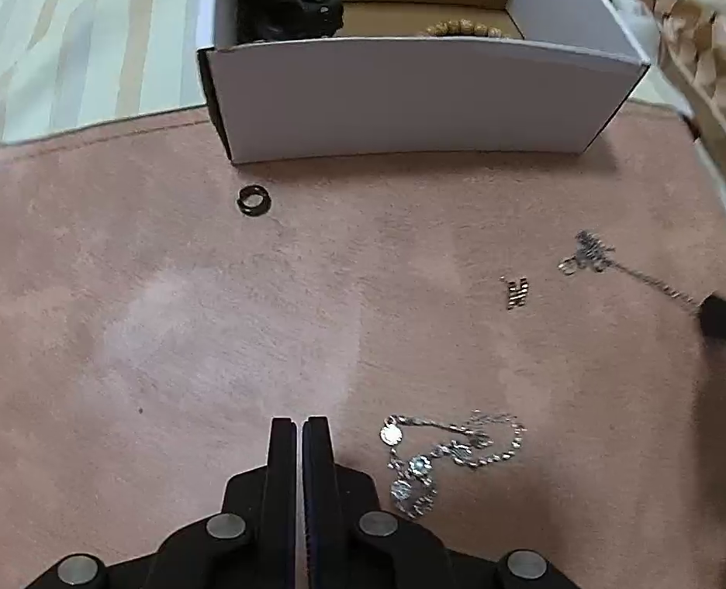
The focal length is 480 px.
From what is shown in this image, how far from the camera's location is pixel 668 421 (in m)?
0.184

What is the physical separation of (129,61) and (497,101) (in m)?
0.191

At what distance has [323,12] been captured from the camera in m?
0.178

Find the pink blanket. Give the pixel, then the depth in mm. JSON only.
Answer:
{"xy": [104, 284], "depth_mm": 175}

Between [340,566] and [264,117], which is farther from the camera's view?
[264,117]

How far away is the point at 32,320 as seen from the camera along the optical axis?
0.166 metres

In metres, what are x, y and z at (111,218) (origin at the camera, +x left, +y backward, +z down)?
(0.109, -0.185, -0.034)

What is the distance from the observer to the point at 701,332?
201 mm

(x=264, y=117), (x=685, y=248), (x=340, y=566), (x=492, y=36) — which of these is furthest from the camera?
(x=492, y=36)

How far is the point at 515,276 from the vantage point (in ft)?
0.646

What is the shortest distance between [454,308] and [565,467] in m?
0.081

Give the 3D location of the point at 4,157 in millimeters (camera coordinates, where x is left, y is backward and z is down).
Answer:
(183, -188, -74)

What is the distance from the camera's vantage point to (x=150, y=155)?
198 mm

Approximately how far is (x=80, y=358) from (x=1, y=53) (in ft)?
0.750

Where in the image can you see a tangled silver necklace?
[443,448]

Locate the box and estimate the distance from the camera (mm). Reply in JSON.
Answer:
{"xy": [414, 106], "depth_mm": 178}

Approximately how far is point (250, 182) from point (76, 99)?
11.6 centimetres

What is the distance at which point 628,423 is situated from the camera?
18.1 centimetres

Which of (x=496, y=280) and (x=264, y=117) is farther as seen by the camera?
(x=496, y=280)

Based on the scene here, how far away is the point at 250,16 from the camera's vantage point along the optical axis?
0.212 meters
